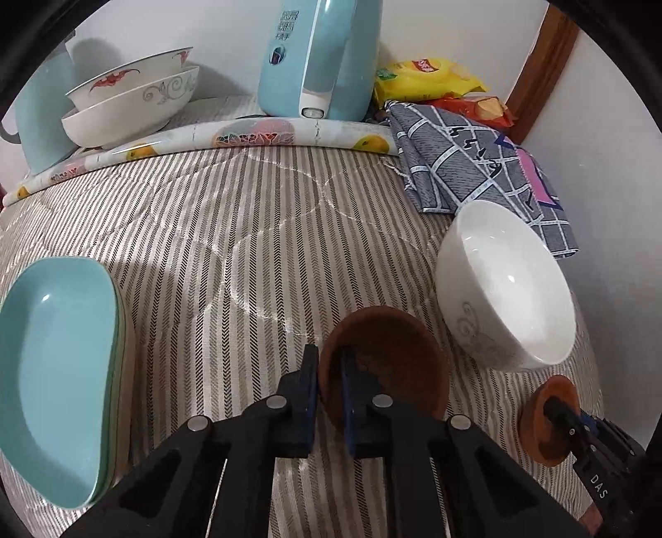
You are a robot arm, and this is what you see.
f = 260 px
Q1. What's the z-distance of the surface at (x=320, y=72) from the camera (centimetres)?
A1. 17cm.

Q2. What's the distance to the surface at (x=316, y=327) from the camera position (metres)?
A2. 0.15m.

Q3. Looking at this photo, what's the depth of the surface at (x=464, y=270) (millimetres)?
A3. 113mm.

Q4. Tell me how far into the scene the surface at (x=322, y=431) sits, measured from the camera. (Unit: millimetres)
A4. 118mm.

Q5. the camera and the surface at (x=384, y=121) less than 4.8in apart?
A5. No.

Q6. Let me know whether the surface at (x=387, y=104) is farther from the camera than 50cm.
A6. No.

